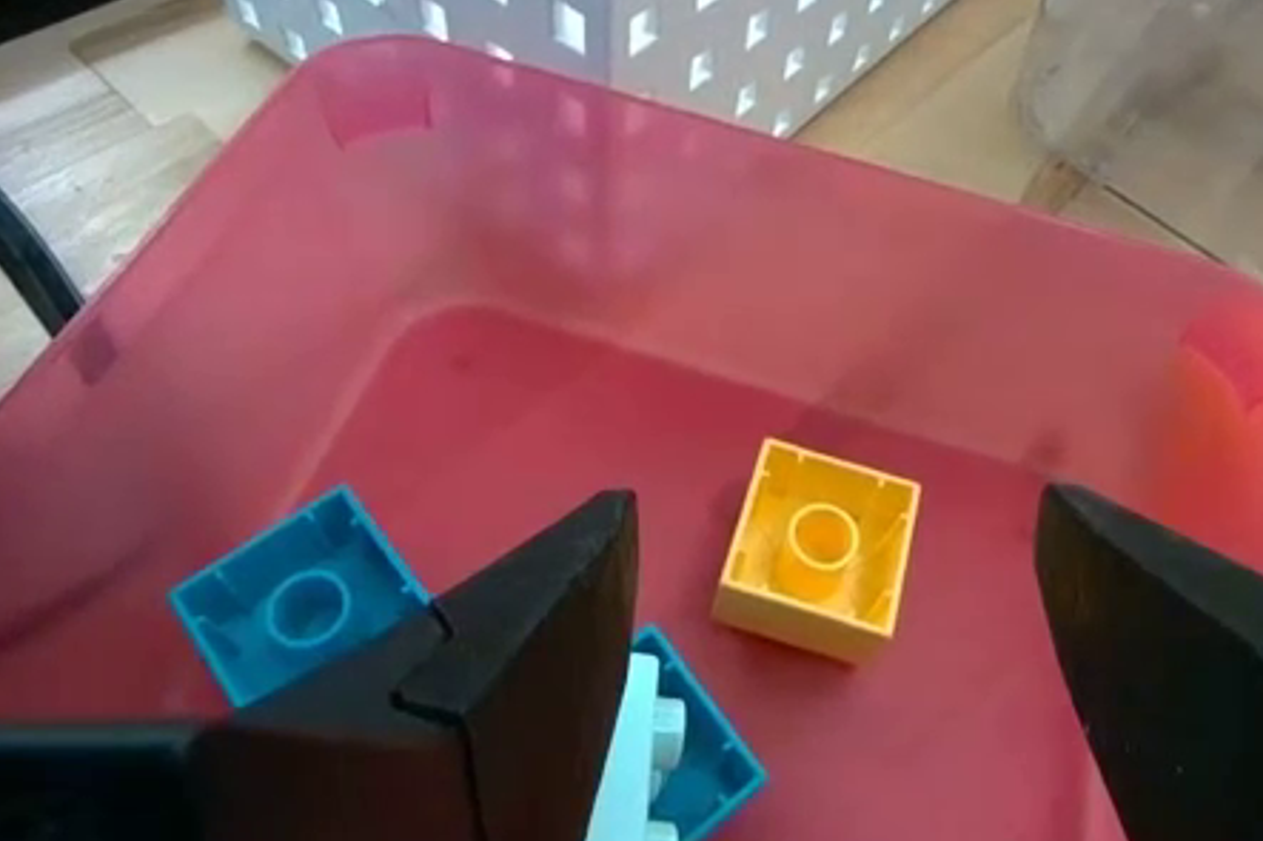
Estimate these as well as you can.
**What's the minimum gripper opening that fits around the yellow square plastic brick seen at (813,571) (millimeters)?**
Approx. 32 mm

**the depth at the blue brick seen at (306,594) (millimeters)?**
Approx. 157 mm

